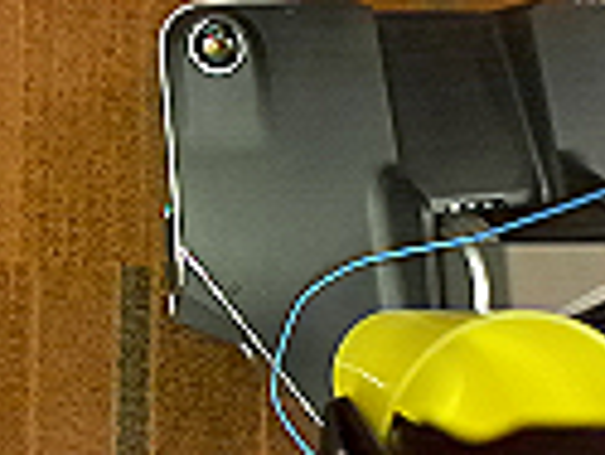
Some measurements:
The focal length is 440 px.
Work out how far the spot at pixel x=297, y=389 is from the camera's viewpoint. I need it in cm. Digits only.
39.6
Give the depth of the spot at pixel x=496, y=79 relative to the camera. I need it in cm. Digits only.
52.1
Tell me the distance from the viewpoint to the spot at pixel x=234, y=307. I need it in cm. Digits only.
40.7
